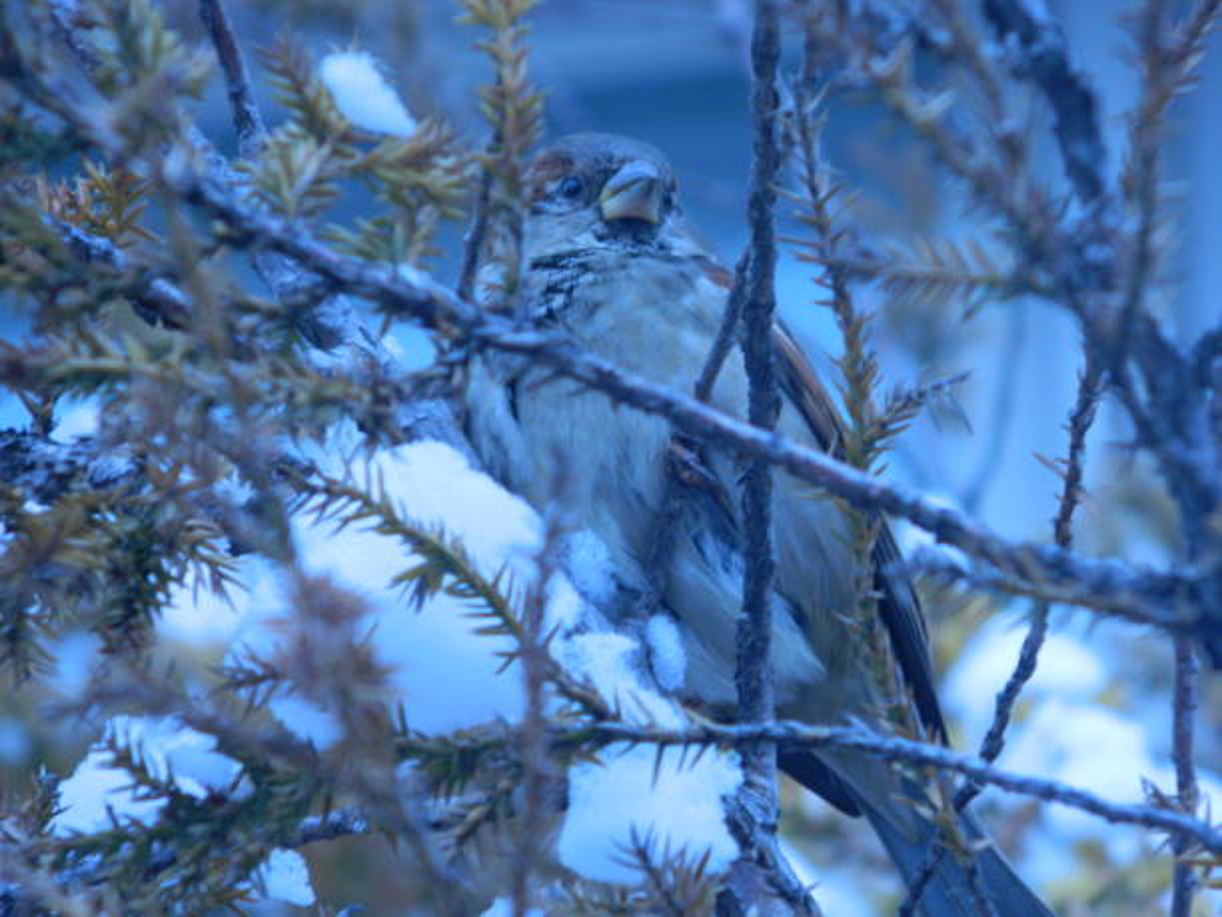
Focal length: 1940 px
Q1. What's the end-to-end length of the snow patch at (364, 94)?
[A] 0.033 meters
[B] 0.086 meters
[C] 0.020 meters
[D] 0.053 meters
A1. [C]

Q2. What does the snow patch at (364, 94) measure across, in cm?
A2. 1.0 centimeters

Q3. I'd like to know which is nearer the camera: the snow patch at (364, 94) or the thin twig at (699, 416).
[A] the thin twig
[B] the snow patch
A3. [A]

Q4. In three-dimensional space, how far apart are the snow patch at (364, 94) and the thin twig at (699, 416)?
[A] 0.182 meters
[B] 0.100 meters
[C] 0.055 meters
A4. [B]

